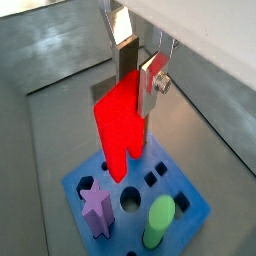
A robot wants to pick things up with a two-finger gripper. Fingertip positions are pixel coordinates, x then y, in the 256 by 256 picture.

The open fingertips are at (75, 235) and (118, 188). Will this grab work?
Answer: Yes

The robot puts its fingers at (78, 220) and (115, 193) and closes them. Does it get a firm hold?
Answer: Yes

